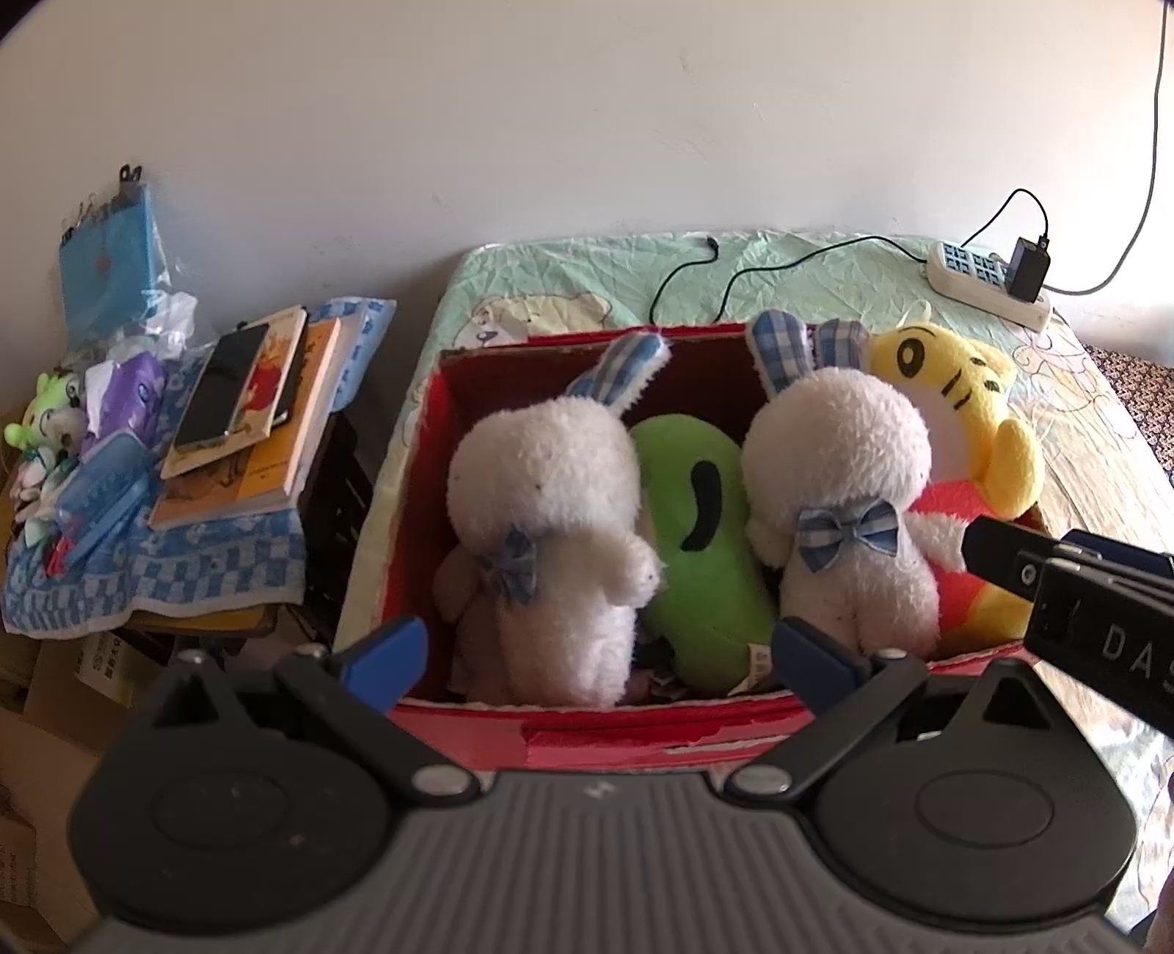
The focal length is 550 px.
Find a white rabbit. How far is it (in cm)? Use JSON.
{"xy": [544, 481], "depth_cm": 18.2}
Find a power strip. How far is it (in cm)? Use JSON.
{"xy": [963, 276], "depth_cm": 50.1}
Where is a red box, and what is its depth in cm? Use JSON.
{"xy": [711, 379], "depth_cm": 29.7}
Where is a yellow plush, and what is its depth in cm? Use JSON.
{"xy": [955, 379], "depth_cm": 20.7}
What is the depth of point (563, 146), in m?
0.53
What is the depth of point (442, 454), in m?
0.27
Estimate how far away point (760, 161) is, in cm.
54.6
